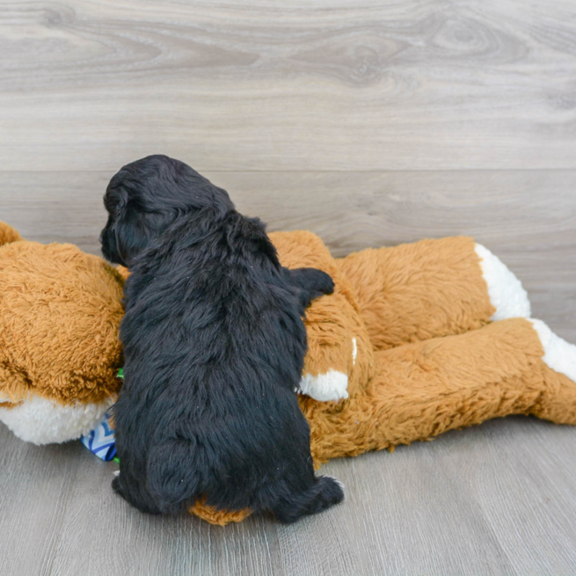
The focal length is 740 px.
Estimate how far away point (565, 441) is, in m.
0.708
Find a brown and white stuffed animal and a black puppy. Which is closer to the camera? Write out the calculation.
Brown and white stuffed animal: pixel (355, 357), depth ≈ 65.4 cm
Black puppy: pixel (208, 351), depth ≈ 55.7 cm
Depths: 55.7 < 65.4
Closer to the camera: black puppy
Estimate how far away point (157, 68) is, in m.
0.749
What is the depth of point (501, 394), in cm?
68.4
